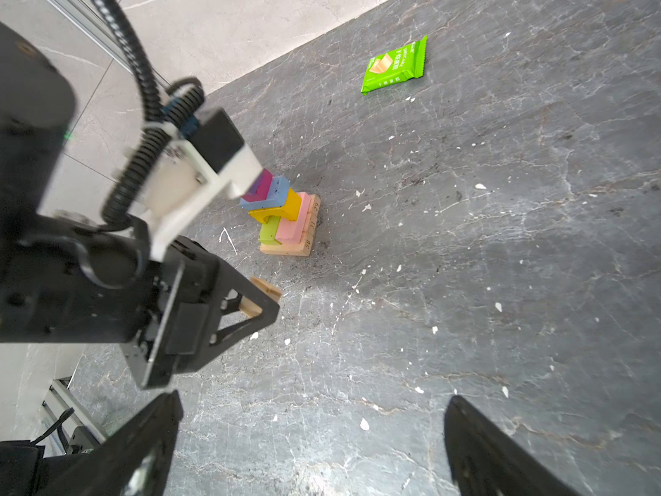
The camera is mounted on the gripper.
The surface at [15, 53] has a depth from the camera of 3.2 inches.
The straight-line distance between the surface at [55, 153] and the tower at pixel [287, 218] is 9.6 inches.
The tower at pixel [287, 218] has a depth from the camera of 13.0 inches.
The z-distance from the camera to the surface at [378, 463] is 8.8 inches.
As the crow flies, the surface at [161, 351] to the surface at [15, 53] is 4.7 inches.
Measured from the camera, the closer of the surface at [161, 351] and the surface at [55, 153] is the surface at [55, 153].
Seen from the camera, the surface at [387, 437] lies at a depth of 9.0 inches.
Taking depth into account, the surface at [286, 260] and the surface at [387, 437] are 8.2 inches apart.
